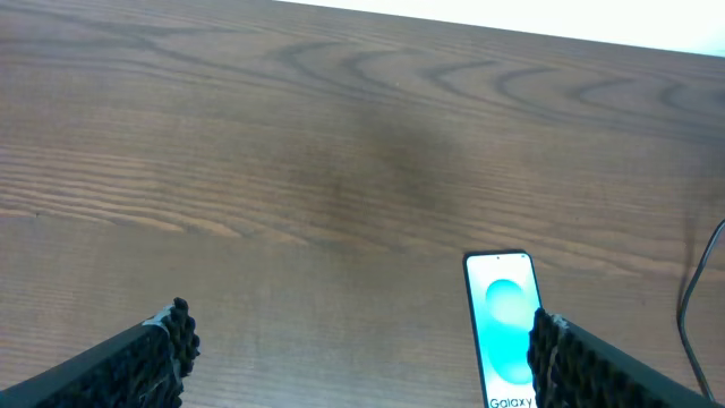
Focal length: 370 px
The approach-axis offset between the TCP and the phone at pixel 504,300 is 9.1 inches.
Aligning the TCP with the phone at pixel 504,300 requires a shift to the right.
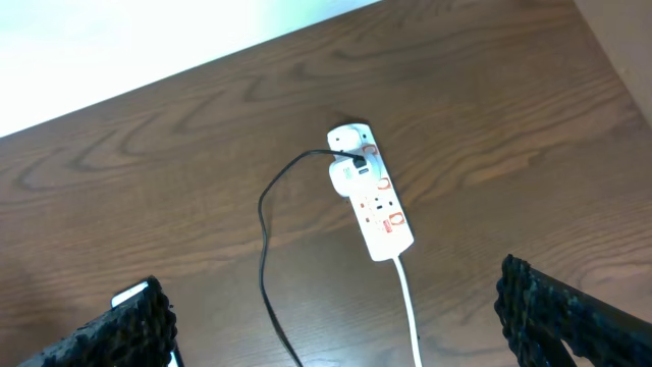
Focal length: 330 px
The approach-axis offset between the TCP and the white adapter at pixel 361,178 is 13.5 inches.
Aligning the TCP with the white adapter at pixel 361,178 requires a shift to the right.
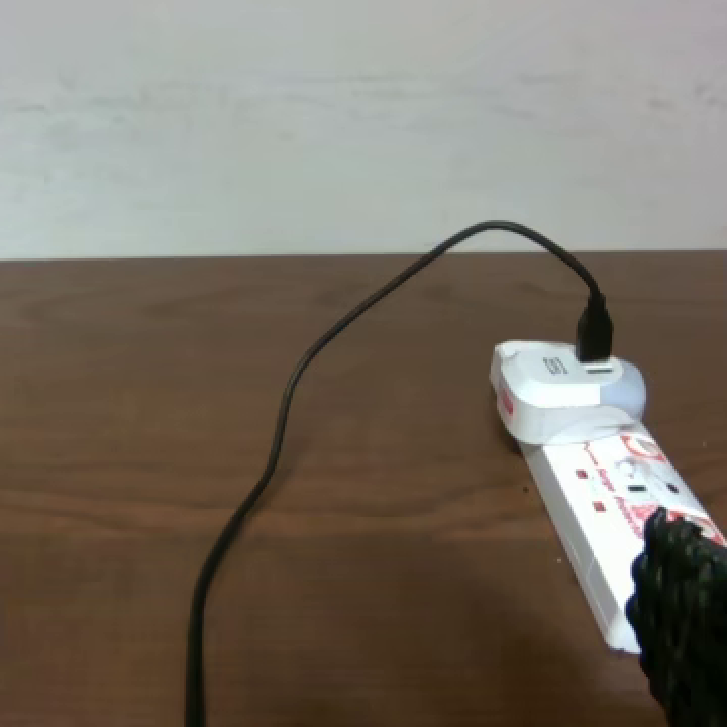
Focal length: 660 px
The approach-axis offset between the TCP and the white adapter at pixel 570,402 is 8.4 inches.
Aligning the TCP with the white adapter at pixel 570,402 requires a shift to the right.
